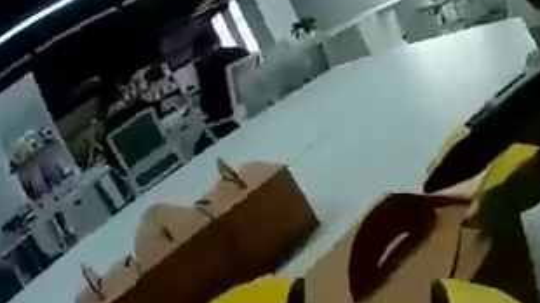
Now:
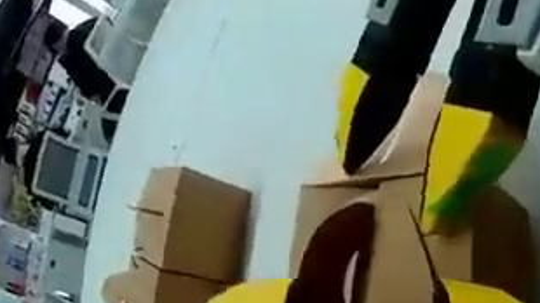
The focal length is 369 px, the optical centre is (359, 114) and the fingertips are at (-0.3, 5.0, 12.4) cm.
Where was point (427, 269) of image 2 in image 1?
[451, 264]
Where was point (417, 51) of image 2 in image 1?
[508, 133]
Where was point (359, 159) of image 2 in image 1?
[439, 186]
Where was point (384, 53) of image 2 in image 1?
[486, 123]
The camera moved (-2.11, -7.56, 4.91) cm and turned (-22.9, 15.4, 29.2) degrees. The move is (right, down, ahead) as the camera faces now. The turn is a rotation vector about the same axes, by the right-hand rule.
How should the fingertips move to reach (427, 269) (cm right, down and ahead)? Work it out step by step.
Match in image 1: (451, 264)
Lens distortion: noticeable, but triangulation still works here
With the camera's turn undone = (451, 264) rotated by (22.9, -15.4, -29.2) degrees = (370, 78)
Disparity in y = 78 − 269 = -191 px
Pixels from centre = 78 − 114 = -36 px
Depth = (focal length × move down − pixels from centre × move ahead) / disparity = (369 × (-7.56) − (-36) × 4.91) / (-191) = (-2789.64 − (-176.76)) / (-191) = -2612.88 / (-191) = 13.7 cm
Right of the camera ≈ 2.7 cm
Down from the camera ≈ 6.2 cm
Offset = (right, down, depth) − fingertips = (2.7, 6.2, 13.7) − (-0.3, 5.0, 12.4) = (3.0, 1.2, 1.3) cm
If I closed now, would that point be between the fingertips? maybe
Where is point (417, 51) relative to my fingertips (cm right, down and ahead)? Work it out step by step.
Match in image 1: (508, 133)
Lens distortion: small
With the camera's turn undone = (508, 133) rotated by (22.9, -15.4, -29.2) degrees = (365, -65)
Disparity in y = -65 − 51 = -116 px
Pixels from centre = -65 − 114 = -179 px
Depth = (focal length × move down − pixels from centre × move ahead) / disparity = (369 × (-7.56) − (-179) × 4.91) / (-116) = (-2789.64 − (-878.89)) / (-116) = -1910.75 / (-116) = 16.5 cm
Right of the camera = (x − centre x) × depth / focal length = (417 − 359) × 16.5 / 369 = 2.6 cm
Down from the camera = (y − centre y) × depth / focal length = (51 − 114) × 16.5 / 369 = -2.8 cm
Offset = (right, down, depth) − fingertips = (2.6, -2.8, 16.5) − (-0.3, 5.0, 12.4) = (2.9, -7.8, 4.1) cm
If I closed now, would that point be between the fingertips? no
